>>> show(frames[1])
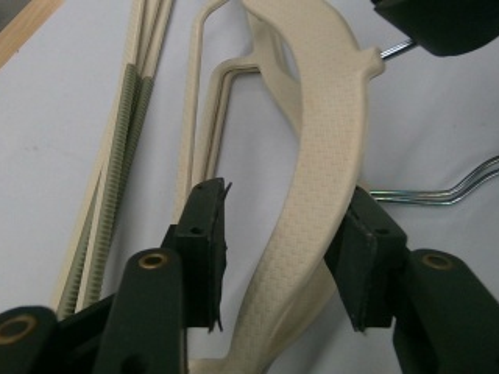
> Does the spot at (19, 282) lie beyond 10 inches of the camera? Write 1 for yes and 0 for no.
0
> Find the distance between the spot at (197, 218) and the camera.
3.2 inches
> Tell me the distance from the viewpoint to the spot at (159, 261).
2.8 inches
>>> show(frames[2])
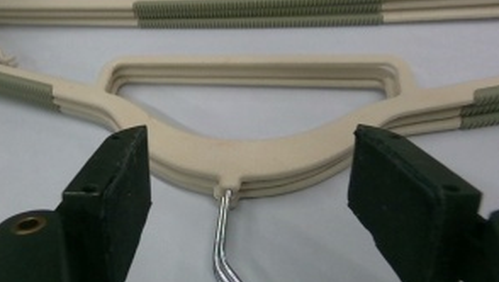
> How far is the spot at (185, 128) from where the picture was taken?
7.3 inches
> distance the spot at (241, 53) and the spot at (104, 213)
6.3 inches
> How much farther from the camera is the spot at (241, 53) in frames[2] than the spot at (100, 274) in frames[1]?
2.3 inches
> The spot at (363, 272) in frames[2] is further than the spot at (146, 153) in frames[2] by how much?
1.6 inches
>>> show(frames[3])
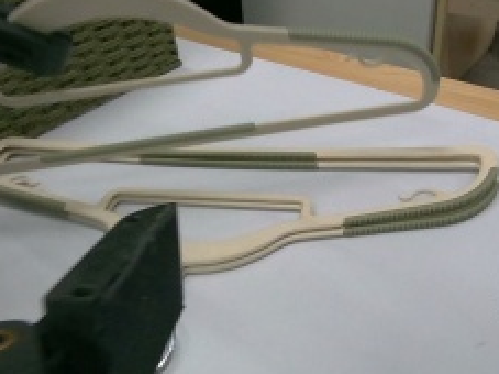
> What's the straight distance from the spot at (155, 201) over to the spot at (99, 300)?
12.0 inches
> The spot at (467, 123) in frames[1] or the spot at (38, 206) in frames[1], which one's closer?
The spot at (467, 123) in frames[1]
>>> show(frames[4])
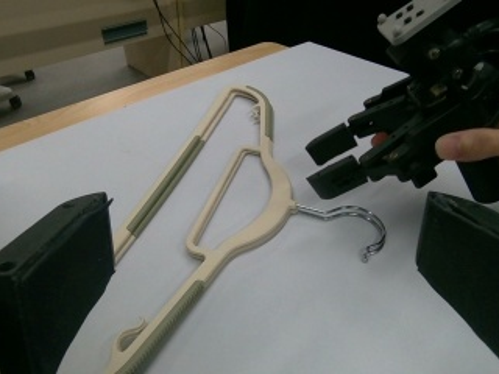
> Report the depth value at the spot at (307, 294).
9.7 inches
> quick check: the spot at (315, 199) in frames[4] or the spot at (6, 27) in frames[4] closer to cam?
The spot at (315, 199) in frames[4]
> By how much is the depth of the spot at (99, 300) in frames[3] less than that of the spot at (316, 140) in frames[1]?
0.9 inches
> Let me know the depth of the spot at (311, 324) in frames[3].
10.2 inches
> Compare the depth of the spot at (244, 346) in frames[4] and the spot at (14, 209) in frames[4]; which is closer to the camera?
The spot at (244, 346) in frames[4]
